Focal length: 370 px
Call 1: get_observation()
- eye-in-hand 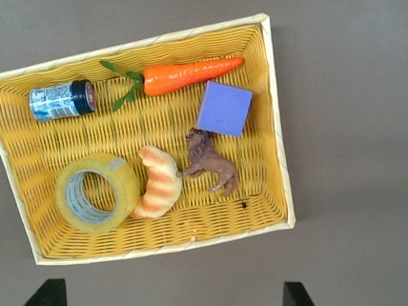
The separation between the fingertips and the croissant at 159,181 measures 379 mm.
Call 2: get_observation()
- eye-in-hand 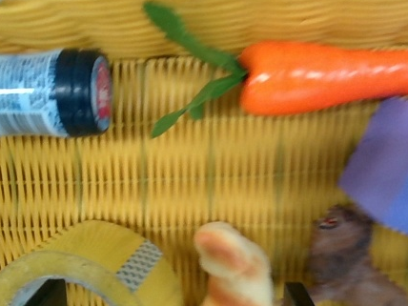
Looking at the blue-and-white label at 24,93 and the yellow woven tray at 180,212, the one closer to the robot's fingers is the yellow woven tray.
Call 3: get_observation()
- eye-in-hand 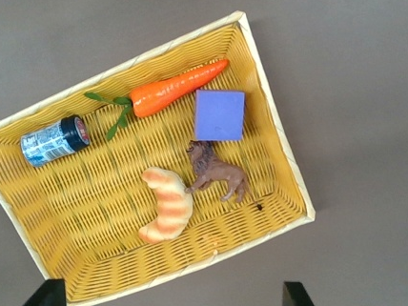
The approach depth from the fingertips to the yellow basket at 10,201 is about 334 mm.
